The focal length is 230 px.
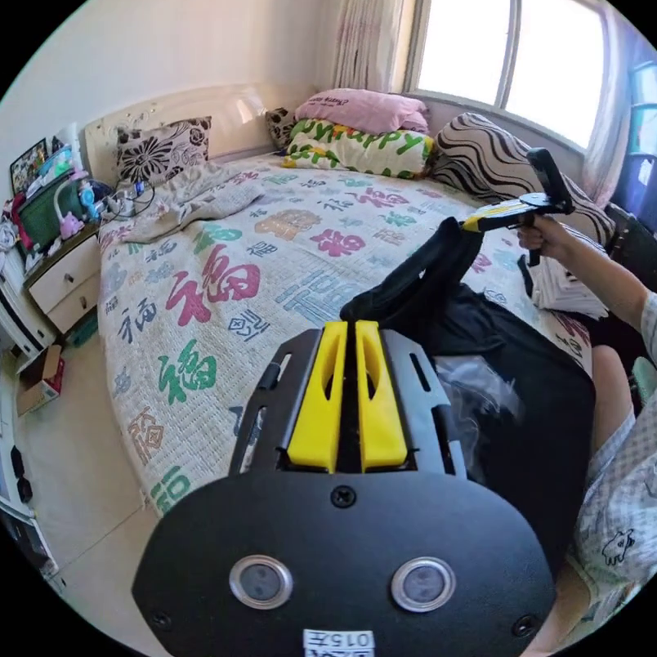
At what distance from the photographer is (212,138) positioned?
3.840 ft

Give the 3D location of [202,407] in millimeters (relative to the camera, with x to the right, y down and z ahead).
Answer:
(-187, 117, 302)

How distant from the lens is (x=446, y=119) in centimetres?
99.2

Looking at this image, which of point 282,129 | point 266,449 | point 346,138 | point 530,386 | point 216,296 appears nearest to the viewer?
point 266,449

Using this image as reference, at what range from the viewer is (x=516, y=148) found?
2.114ft

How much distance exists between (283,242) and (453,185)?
1153mm

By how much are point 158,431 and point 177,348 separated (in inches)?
5.80

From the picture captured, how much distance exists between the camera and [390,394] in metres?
0.079

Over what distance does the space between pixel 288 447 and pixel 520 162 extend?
1346 millimetres

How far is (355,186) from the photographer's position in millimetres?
872

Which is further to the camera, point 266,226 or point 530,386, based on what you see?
point 266,226

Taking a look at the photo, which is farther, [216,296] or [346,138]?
[346,138]

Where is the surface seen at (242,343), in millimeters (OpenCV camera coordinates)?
(-143, 26, 368)

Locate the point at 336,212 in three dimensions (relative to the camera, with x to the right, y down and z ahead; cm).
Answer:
(2.0, -37.2, 68.3)

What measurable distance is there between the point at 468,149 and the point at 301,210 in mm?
963

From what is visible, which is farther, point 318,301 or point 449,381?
point 318,301

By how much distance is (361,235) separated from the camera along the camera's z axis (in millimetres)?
588

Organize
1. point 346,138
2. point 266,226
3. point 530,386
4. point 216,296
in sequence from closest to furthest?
point 530,386
point 216,296
point 266,226
point 346,138

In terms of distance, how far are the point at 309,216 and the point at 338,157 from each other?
772 millimetres

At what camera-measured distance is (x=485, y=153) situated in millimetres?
746

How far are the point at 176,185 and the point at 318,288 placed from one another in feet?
3.560

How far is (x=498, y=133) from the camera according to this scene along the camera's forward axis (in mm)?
685

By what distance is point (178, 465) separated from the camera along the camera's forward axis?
0.248m
